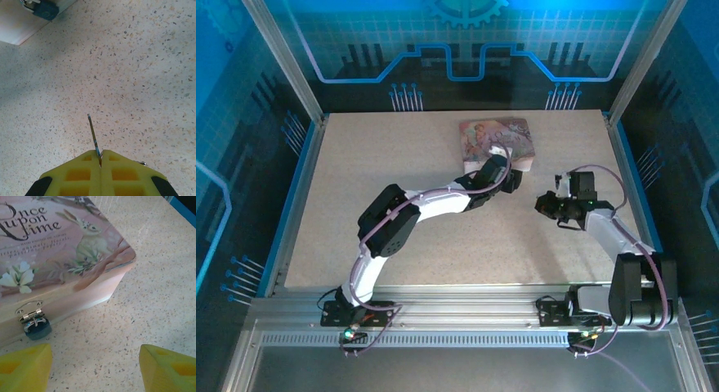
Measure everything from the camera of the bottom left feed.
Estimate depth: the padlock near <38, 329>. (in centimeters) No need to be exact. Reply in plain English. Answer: Looking through the camera, the padlock near <38, 329> is about 15 centimeters away.
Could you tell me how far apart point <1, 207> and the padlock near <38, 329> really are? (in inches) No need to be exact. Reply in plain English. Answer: Going straight from point <1, 207> to the padlock near <38, 329> covers 5 inches.
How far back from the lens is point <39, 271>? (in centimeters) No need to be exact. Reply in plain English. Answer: In this image, the depth of point <39, 271> is roughly 13 centimeters.
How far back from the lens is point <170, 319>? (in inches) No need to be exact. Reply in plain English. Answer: The camera is separated from point <170, 319> by 10 inches.
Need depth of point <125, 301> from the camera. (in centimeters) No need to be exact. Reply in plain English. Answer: Along the camera's viewing axis, point <125, 301> is 24 centimeters out.
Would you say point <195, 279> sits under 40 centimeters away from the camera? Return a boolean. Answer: true
